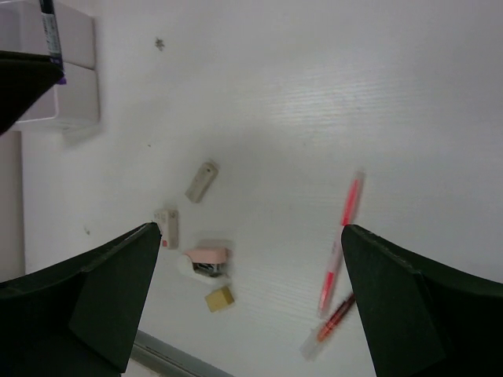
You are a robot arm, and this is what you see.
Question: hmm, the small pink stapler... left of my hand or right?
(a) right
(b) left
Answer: (b)

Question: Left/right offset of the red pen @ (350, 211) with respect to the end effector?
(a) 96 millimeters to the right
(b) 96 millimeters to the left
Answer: (a)

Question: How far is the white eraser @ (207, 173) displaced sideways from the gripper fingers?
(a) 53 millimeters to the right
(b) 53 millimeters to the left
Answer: (b)

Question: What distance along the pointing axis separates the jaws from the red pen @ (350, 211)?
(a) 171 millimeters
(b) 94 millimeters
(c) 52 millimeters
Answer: (b)

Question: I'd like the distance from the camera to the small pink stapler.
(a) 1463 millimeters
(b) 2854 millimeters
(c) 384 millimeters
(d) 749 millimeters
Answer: (c)

